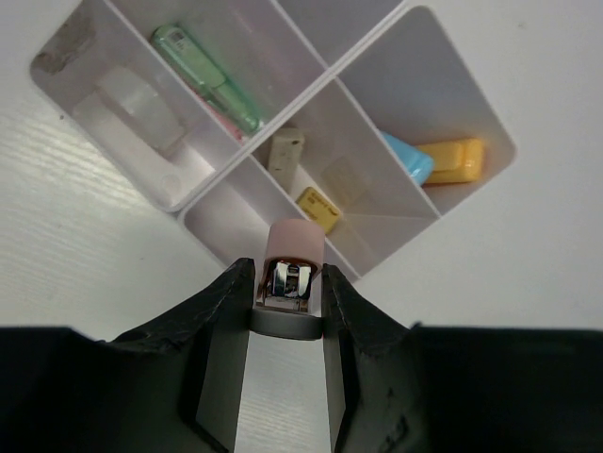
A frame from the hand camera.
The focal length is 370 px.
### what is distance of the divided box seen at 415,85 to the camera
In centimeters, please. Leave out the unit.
20.3

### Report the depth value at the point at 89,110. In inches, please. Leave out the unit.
9.1

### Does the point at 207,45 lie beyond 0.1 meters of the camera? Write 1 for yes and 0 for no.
1

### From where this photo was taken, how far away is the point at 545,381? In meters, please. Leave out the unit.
0.033

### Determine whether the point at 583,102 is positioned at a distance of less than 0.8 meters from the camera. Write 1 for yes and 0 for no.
1

